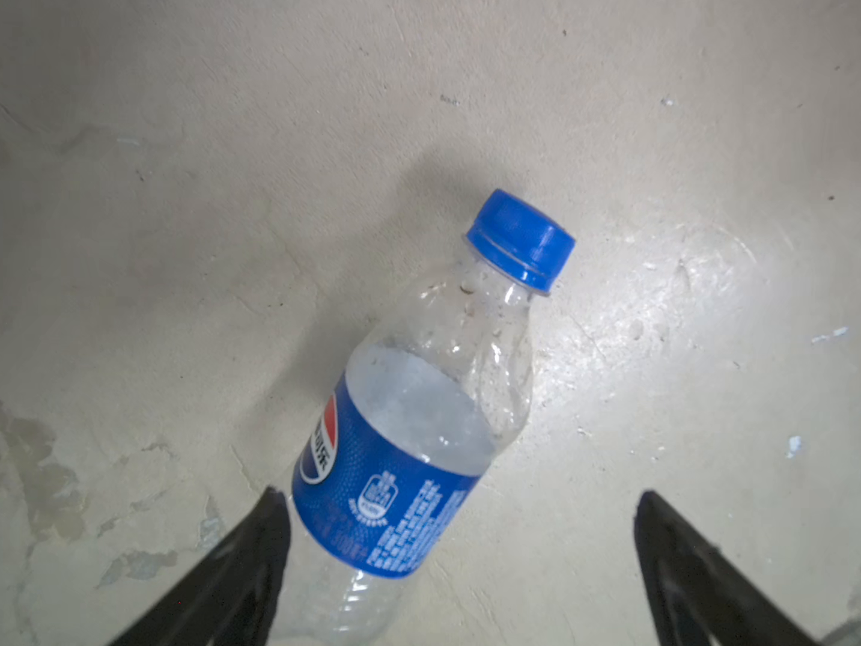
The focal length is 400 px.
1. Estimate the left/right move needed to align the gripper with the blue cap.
Best guess: 1.6 cm right.
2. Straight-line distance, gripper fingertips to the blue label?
The fingertips are 3.4 cm from the blue label.
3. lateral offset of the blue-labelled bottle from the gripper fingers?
0.7 cm left, more or less.
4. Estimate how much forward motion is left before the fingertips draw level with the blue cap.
Around 4.4 cm to go.
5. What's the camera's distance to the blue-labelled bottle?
The depth is 11.1 cm.
